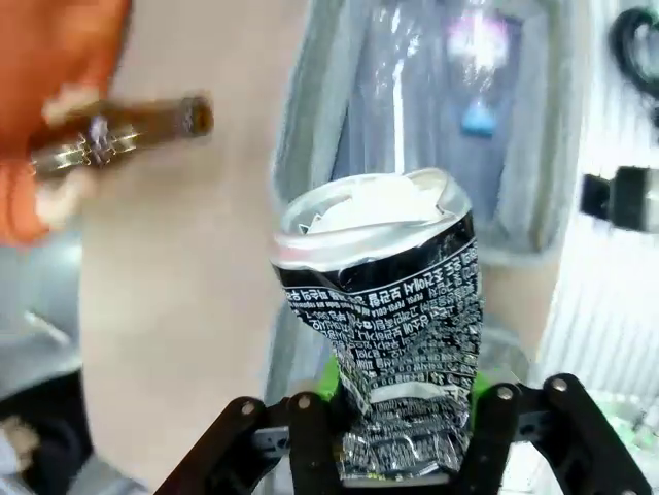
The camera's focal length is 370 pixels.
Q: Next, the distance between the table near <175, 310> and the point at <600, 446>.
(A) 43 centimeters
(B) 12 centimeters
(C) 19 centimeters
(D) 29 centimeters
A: A
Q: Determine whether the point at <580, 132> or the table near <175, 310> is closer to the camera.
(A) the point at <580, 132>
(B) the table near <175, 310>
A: A
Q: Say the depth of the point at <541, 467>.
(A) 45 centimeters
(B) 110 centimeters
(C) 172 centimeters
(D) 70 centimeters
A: A
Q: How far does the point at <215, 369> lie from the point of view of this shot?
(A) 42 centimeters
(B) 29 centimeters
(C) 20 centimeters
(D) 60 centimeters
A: A
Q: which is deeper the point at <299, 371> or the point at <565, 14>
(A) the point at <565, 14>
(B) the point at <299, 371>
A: B
